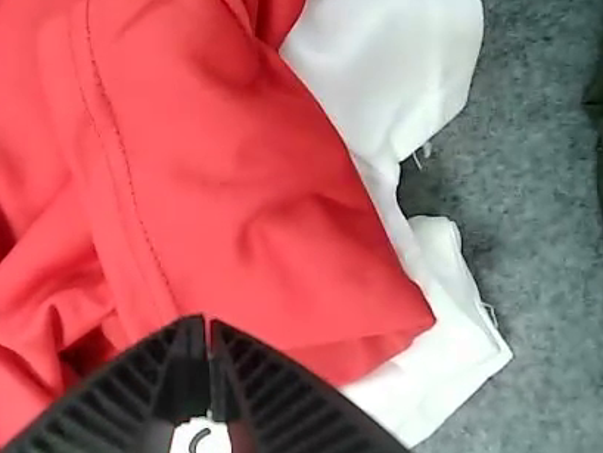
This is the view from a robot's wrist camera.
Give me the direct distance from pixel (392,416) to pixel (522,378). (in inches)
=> 2.2
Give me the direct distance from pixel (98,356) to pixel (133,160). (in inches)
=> 3.3
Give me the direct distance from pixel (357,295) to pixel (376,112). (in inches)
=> 2.3
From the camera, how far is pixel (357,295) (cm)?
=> 18.2
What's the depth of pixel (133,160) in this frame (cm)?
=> 17.4
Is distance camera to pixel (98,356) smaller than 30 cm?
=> Yep
